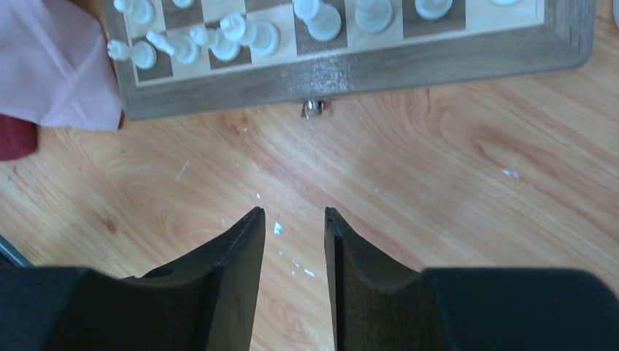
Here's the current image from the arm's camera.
**Question:** Is the board at column 476, row 18 to the gripper's left or to its right? Tell me briefly.
**Answer:** Hmm, right.

**Question:** Estimate depth: the plain dusty-pink cloth at column 58, row 88. Tell me briefly.
**Answer:** Around 262 millimetres.

**Question:** Please estimate how far the board at column 476, row 18 lies ahead of the gripper tips along its pointing axis. Tell me briefly.
**Answer:** Around 79 millimetres forward.

**Question:** Is the plain dusty-pink cloth at column 58, row 88 leftwards compared to the claw? Write 1 for yes and 0 for no.
**Answer:** 1

**Question:** What's the distance from the claw tips to the small metal latch at column 312, row 109? Tell me briefly.
**Answer:** Close to 80 millimetres.

